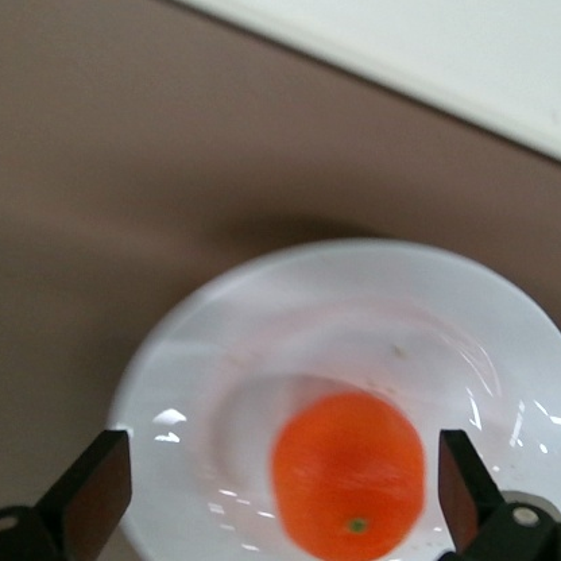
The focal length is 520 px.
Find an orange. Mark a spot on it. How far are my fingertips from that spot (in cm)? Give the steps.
Where the fingertips would meet: pixel (285, 440), depth ≈ 16.4 cm
Orange: pixel (348, 459), depth ≈ 23.1 cm
Ahead = object depth - fingertip depth = 23.1 - 16.4 = 6.7 cm
Right of the fingertips ≈ 2.4 cm
Down from the fingertips ≈ 3.3 cm
Distance = √(ahead² + right² + down²) = √(6.7² + 2.4² + 3.3²) = 7.8 cm
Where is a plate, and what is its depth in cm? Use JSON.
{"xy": [409, 324], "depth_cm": 24.5}
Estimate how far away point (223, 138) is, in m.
0.227
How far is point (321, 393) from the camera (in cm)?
25.8
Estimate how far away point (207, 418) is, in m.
0.259
